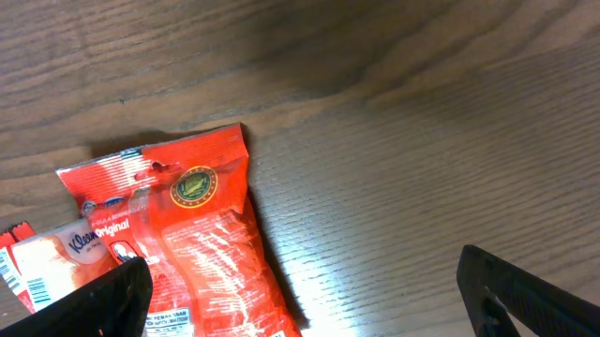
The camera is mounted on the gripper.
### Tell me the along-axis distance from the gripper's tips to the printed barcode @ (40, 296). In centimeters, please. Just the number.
4.5

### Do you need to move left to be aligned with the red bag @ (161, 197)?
yes

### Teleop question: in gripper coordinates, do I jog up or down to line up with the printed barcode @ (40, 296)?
down

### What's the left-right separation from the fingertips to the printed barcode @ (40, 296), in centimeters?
left 13.7

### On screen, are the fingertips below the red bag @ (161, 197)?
yes

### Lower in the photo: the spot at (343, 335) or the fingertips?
the spot at (343, 335)

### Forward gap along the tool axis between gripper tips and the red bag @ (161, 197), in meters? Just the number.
0.084

